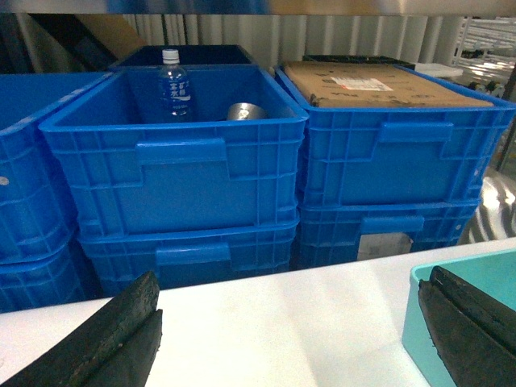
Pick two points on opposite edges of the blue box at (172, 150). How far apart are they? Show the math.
Actual size ~ 28.9 cm
Endpoints: (58, 158), (301, 141)
Apparent size = sqrt((301 - 58)**2 + (158 - 141)**2) = 244 px
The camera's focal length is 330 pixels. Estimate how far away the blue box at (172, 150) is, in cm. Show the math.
Distance = focal length * actual size / apparent size = 330 * 28.9 / 244 = 39.1 cm
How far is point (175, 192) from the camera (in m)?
0.421
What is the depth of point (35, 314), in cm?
39.6
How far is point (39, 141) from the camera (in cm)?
37.4
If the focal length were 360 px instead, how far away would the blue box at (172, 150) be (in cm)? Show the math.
Distance = focal length * actual size / apparent size = 360 * 28.9 / 244 = 42.6 cm
